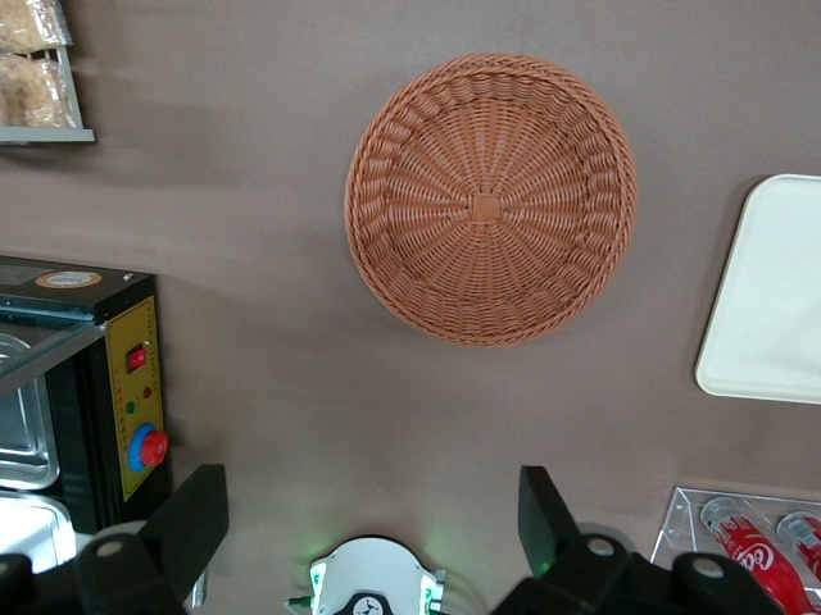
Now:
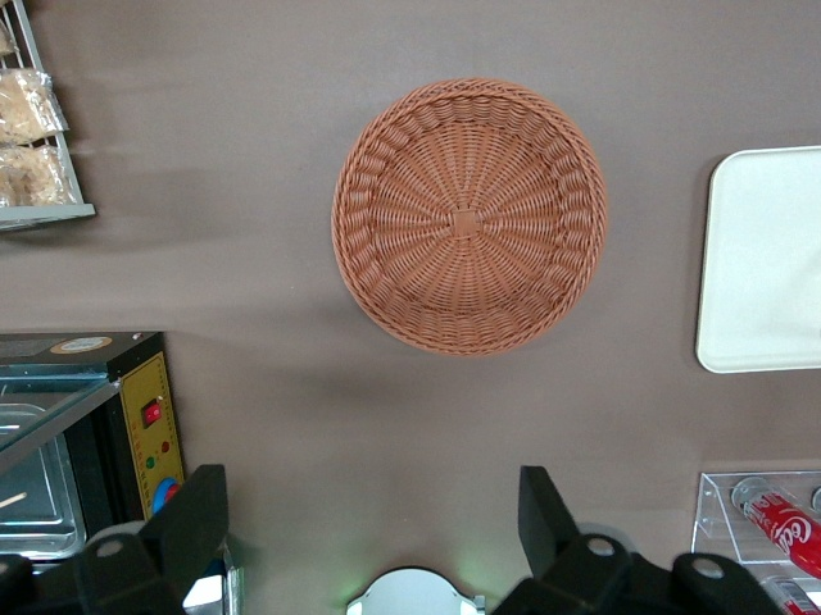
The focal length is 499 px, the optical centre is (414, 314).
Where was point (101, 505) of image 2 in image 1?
[77, 444]
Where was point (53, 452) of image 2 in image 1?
[31, 387]
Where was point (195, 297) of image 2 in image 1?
[193, 244]
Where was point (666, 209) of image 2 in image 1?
[694, 223]
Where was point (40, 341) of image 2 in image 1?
[24, 268]
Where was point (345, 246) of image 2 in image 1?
[357, 215]
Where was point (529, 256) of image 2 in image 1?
[545, 252]
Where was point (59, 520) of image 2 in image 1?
[33, 452]
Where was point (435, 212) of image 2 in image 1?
[456, 192]
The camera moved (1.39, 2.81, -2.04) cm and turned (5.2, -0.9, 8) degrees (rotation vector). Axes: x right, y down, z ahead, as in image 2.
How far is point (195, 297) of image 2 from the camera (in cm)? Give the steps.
Same point in image 1: (193, 244)
Lens distortion: small
Corrected for the turn = (193, 244) rotated by (-5.2, 0.9, -8) degrees = (199, 320)
Parallax in y = 320 - 297 = 23 px
Pixels from centre = 320 - 314 = 6 px
Depth = (focal length × move down - pixels from centre × move ahead) / parallax = (499 × 2.81 - 6 × (-2.04)) / 23 = (1402.19 - (-12.24)) / 23 = 1414.43 / 23 = 61.5 cm
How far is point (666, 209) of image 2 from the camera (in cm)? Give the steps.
Same point in image 1: (694, 223)
Lens distortion: small
Corrected for the turn = (694, 223) rotated by (-5.2, 0.9, -8) degrees = (688, 230)
Parallax in x = 688 - 666 = 22 px
Pixels from centre = 688 - 414 = 274 px
Depth = (focal length × move right - pixels from centre × move ahead) / parallax = (499 × 1.39 - 274 × (-2.04)) / 22 = (693.61 - (-558.96)) / 22 = 1252.57 / 22 = 56.9 cm
